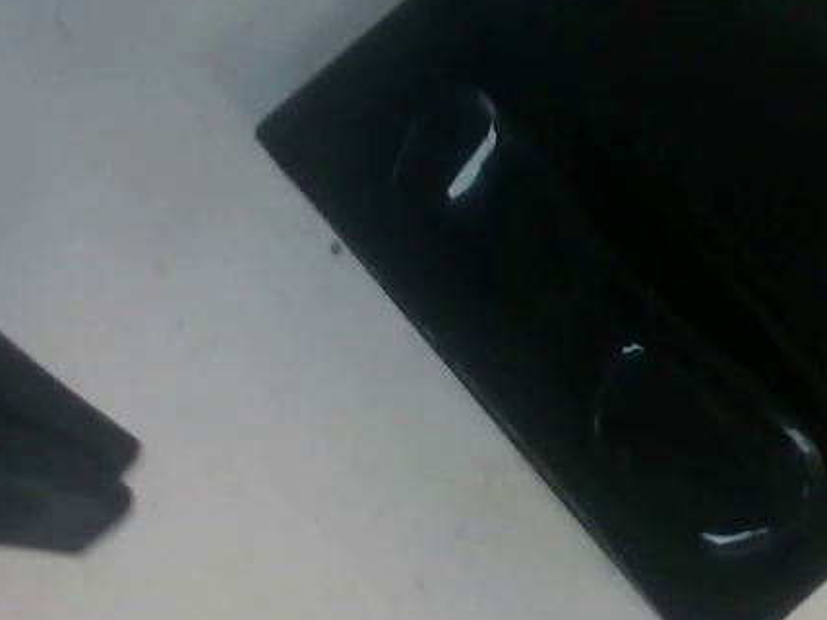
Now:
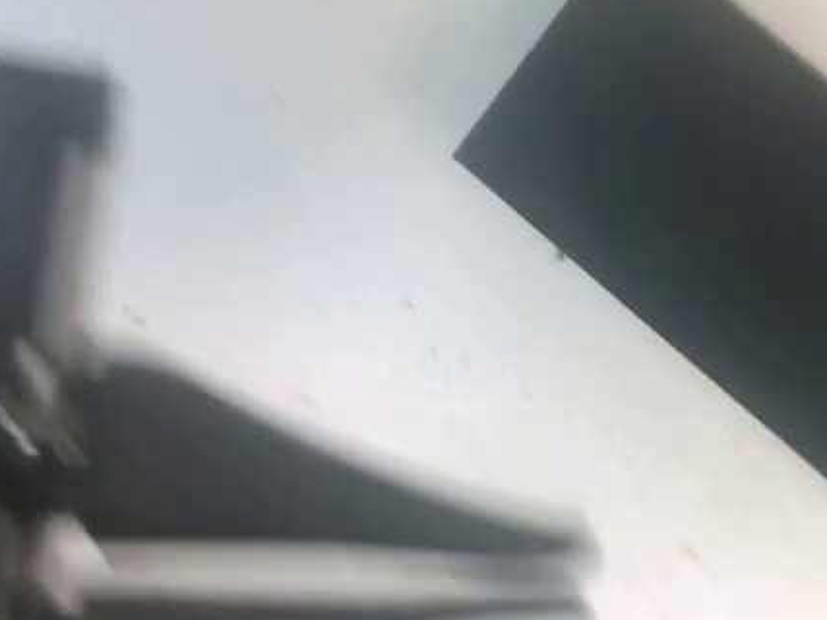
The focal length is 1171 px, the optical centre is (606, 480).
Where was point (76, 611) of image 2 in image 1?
out of view
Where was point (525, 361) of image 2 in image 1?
[284, 355]
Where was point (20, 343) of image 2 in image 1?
out of view
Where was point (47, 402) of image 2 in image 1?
out of view
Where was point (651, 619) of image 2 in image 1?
out of view
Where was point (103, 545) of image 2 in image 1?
out of view
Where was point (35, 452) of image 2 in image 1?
out of view
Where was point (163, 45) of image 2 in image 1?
out of view
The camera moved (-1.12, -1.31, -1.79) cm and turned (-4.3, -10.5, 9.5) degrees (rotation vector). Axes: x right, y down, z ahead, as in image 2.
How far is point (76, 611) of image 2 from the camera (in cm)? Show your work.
In image 1: out of view, so can't triangulate
Depth by eye: about 15.6 cm
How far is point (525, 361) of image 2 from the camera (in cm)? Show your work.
In image 1: (284, 355)
Lens distortion: small
Without the rotation = (284, 355) rotated by (4.3, 10.5, -9.5) degrees = (481, 307)
Parallax in y = 307 - 361 = -54 px
Pixels from centre = 307 - 480 = -173 px
Depth = (focal length * move down - pixels from centre * move ahead) / parallax = (1171 * (-1.31) - (-173) * (-1.79)) / (-54) = (-1534.01 - 309.67) / (-54) = -1843.68 / (-54) = 34.1 cm
